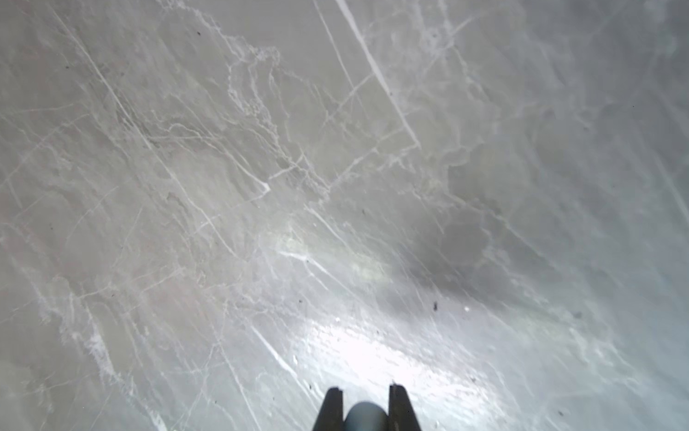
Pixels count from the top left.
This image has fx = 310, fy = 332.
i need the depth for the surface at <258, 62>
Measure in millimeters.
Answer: 139 mm
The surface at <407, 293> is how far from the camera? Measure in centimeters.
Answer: 13.0 cm
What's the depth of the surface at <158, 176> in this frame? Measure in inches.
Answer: 6.5 in
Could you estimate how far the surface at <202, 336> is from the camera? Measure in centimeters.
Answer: 16.9 cm
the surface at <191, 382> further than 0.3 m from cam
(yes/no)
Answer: No
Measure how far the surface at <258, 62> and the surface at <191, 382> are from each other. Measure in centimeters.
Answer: 16.0 cm
